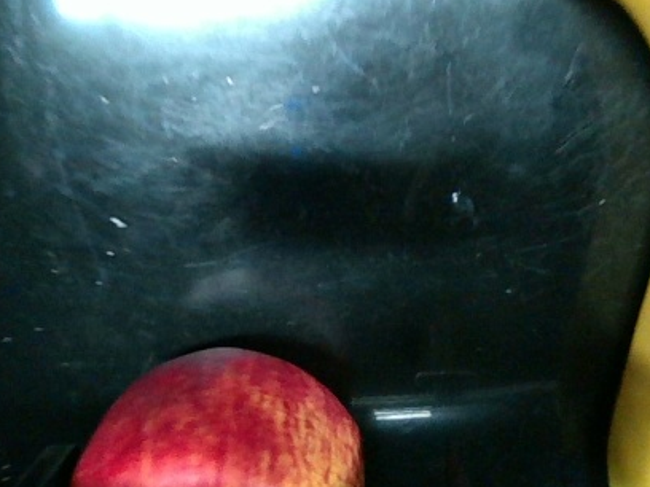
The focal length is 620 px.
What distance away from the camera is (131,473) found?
12.3 centimetres

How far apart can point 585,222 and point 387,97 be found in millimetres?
64

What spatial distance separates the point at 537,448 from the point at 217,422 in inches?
4.14

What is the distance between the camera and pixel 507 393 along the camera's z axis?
0.182m

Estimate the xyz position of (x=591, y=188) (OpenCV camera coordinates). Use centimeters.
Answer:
(7.2, -1.5, 16.7)

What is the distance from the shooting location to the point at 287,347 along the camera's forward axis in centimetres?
17.7

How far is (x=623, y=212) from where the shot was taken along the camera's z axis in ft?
0.556

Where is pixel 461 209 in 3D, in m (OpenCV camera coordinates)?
(0.037, -0.009, 0.168)

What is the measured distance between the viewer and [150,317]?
174mm

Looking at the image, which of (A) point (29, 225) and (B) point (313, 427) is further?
(A) point (29, 225)

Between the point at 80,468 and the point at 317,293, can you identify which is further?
the point at 317,293

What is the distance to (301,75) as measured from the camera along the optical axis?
0.158 m

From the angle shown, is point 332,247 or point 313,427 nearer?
point 313,427

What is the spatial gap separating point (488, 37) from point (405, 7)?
0.023 m

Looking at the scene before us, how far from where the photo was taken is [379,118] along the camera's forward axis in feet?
0.529

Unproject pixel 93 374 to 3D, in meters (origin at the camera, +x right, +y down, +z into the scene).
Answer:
(-0.068, 0.038, 0.178)

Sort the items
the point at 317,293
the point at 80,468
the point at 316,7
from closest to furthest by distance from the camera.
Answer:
the point at 80,468 → the point at 316,7 → the point at 317,293

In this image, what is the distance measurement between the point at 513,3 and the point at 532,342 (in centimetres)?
9.3

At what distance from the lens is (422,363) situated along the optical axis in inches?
7.06

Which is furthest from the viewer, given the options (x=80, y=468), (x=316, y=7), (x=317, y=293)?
(x=317, y=293)

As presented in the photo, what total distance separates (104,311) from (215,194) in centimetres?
4.7

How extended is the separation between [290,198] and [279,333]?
3.9 cm

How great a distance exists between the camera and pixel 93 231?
0.550 ft
